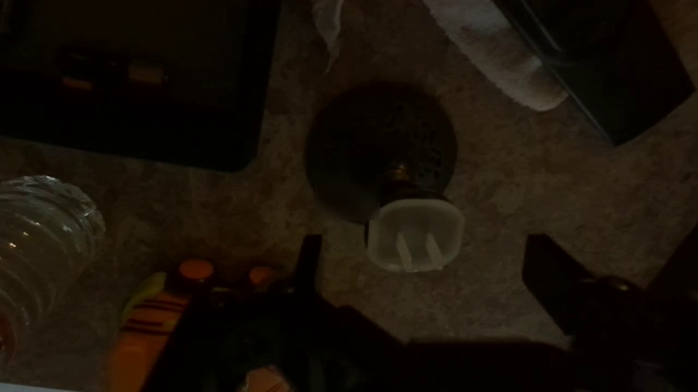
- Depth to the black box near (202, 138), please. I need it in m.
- The black box near (202, 138) sits about 0.20 m away.
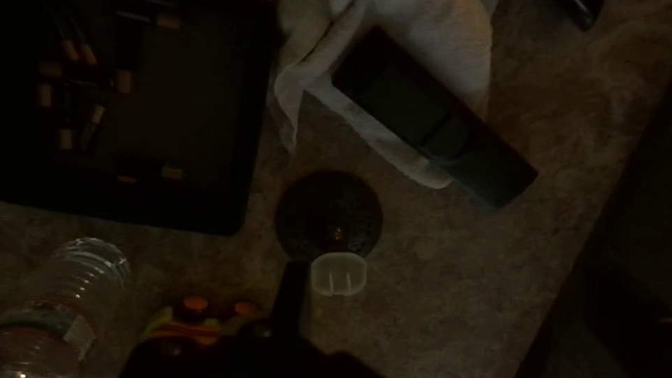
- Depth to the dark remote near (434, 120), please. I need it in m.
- The dark remote near (434, 120) sits about 0.38 m away.
